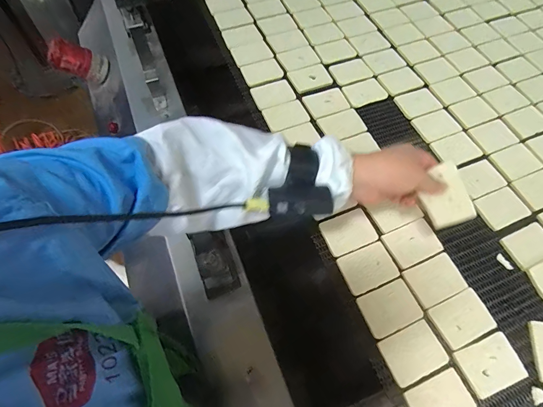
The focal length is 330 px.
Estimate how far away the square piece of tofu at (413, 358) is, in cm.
42.5
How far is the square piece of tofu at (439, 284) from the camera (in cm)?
46.9
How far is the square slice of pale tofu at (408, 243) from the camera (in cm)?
49.3
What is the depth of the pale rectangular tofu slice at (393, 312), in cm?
44.9
